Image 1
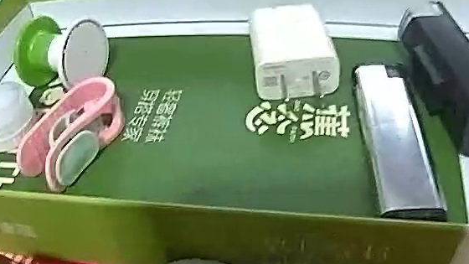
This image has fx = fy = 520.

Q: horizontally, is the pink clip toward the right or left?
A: left
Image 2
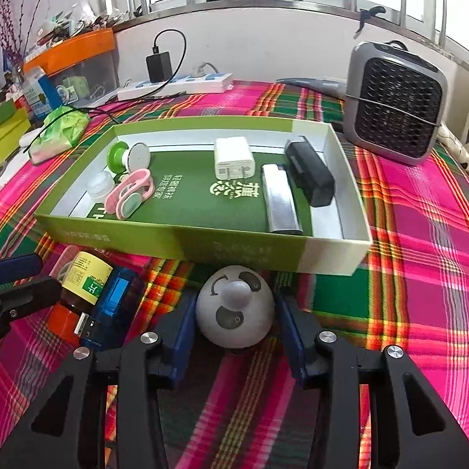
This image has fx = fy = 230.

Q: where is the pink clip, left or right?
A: left
